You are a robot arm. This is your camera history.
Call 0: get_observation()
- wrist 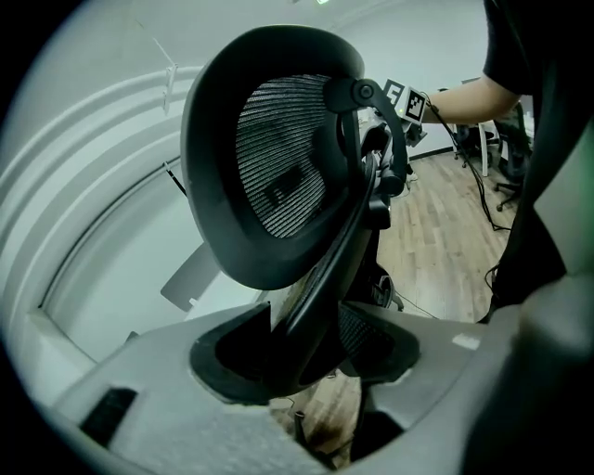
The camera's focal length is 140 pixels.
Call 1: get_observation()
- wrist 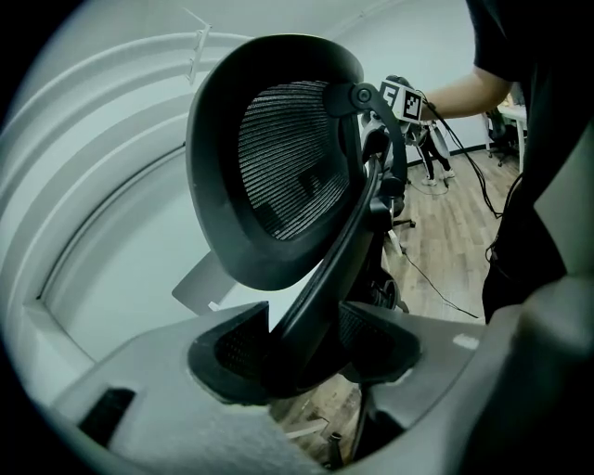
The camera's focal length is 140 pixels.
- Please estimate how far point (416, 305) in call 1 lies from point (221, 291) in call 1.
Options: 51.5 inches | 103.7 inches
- 51.5 inches
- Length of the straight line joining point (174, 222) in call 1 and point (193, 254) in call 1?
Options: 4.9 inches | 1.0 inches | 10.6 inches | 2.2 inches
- 10.6 inches
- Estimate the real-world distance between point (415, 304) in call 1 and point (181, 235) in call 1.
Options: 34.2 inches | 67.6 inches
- 67.6 inches
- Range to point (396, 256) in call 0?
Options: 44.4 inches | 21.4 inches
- 44.4 inches
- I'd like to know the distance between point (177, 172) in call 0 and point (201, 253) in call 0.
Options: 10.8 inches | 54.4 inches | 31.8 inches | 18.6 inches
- 31.8 inches
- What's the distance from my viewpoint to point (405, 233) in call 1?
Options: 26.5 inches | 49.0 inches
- 49.0 inches
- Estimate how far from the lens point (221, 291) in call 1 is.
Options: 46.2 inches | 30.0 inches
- 30.0 inches
